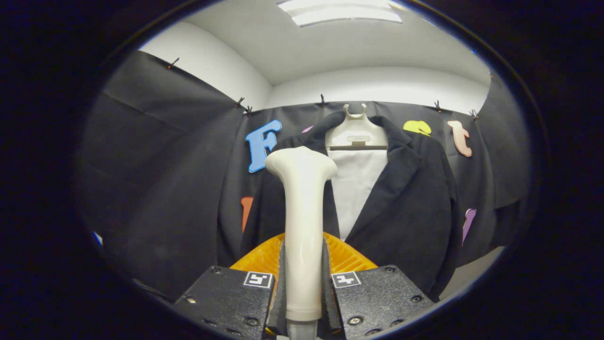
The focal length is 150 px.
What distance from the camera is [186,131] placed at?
615 millimetres

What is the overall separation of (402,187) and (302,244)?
0.193 metres

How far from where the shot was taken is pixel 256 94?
4.898 feet

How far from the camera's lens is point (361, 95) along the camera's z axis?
1.062 m

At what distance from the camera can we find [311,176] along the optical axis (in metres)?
0.151

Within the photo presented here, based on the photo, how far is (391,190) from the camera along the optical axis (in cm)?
21.3

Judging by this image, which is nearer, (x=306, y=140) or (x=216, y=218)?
(x=306, y=140)

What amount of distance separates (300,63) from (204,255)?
2.247 metres

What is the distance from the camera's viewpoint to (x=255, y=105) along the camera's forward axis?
147.0 cm

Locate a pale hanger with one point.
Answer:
(356, 132)

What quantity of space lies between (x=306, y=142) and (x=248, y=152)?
73.1 cm

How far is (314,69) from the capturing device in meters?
1.448

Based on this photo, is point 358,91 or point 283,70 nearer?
point 358,91

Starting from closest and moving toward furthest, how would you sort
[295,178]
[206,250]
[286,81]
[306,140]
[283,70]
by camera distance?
[295,178] → [306,140] → [206,250] → [283,70] → [286,81]

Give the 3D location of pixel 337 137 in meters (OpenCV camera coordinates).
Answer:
(0.068, -0.088, 0.325)

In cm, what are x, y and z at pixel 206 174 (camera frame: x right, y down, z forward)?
(-56.8, 1.1, 73.4)

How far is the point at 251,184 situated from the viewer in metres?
0.822

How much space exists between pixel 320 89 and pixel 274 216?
1.523 m
